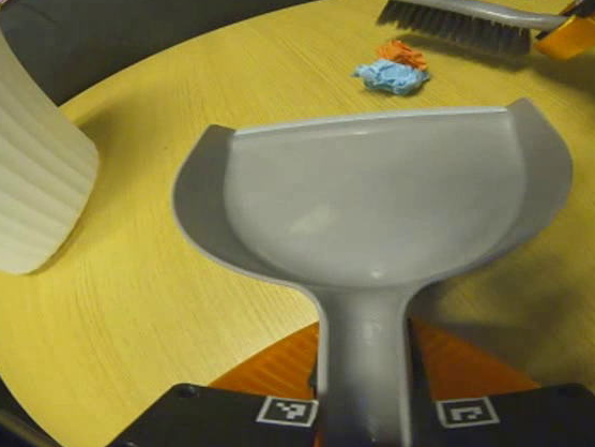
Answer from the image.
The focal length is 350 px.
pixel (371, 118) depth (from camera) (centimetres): 20.8
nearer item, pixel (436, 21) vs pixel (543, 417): pixel (543, 417)
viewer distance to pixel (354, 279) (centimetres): 16.6
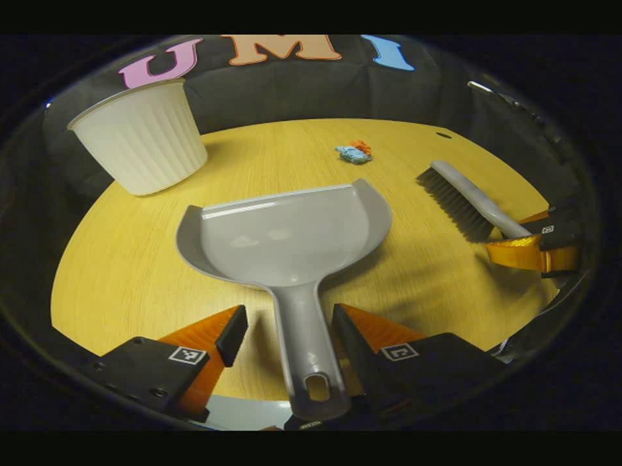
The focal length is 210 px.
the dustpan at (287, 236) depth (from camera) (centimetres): 19.8
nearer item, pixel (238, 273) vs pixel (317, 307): pixel (317, 307)
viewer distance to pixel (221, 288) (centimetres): 16.8
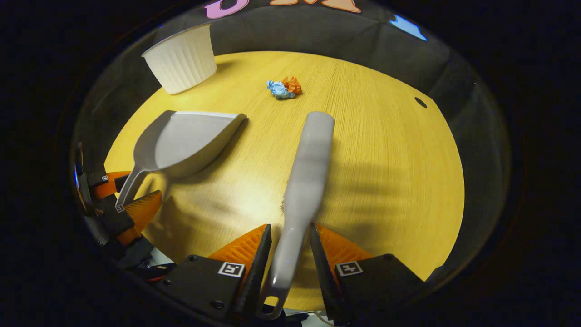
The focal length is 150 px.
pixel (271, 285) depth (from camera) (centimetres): 8.8
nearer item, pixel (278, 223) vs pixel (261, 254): pixel (261, 254)
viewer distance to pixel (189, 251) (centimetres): 14.9
